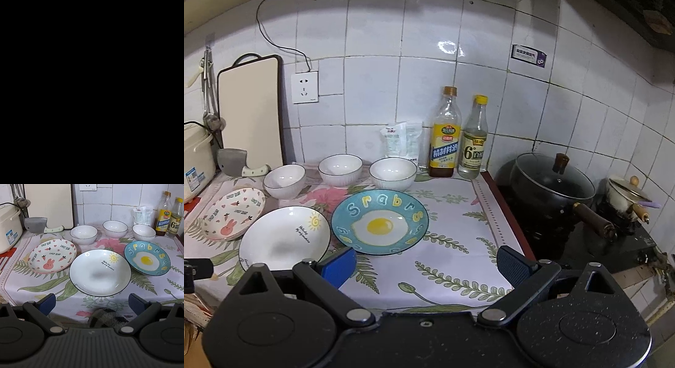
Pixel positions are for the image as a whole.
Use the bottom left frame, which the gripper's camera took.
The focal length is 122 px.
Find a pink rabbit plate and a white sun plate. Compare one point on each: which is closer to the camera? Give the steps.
Pink rabbit plate: at (52, 256), depth: about 49.0 cm
White sun plate: at (100, 272), depth: about 42.8 cm
Depths: 42.8 < 49.0
Closer: white sun plate
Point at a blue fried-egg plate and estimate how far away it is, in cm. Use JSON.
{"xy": [147, 258], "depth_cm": 47.0}
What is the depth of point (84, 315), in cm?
43.8
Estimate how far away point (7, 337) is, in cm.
4.5
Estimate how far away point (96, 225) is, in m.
0.664
